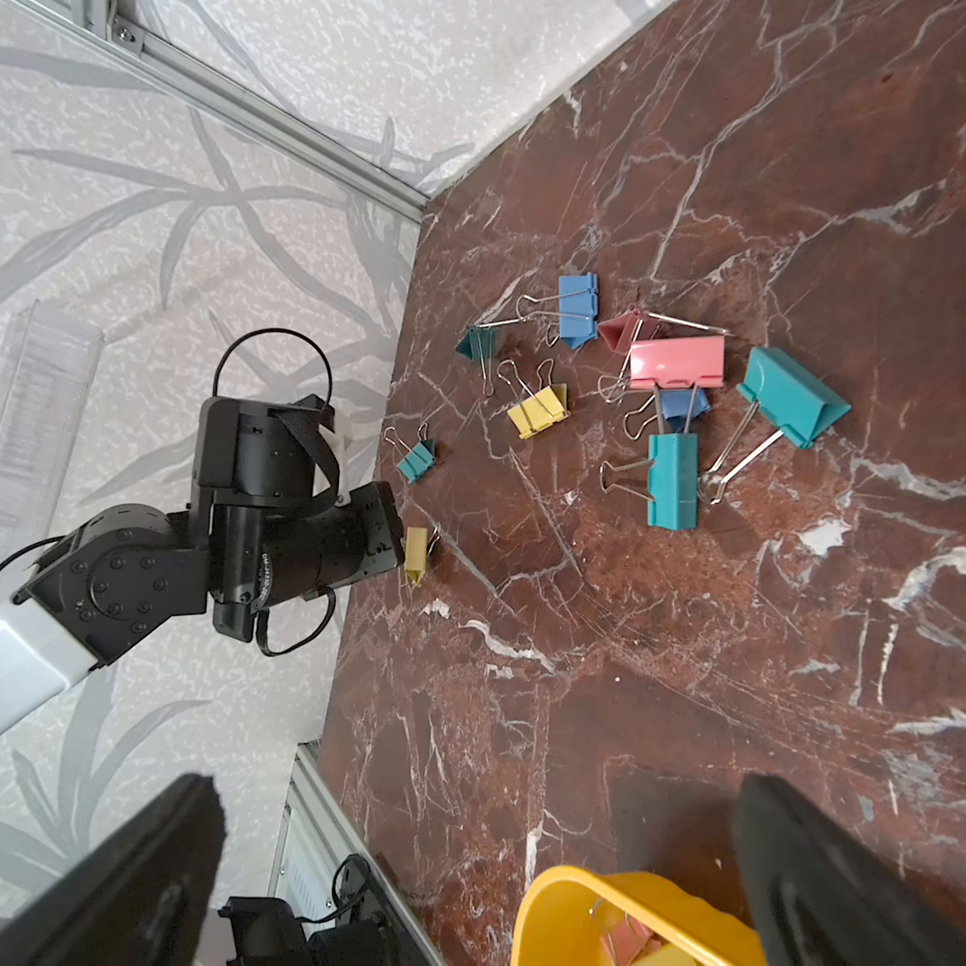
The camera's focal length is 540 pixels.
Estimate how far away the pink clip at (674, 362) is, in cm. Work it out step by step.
Actual size ≈ 5.1 cm
Edges: (630, 364), (724, 361)
Size in pixels = √((724 − 630)² + (364 − 361)²) = 94 px
Distance from the camera = focal length × actual size ÷ size in pixels = 540 × 5.1 ÷ 94 = 29.3 cm
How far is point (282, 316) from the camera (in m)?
0.71
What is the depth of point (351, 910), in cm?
51.5
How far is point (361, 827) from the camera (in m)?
0.56
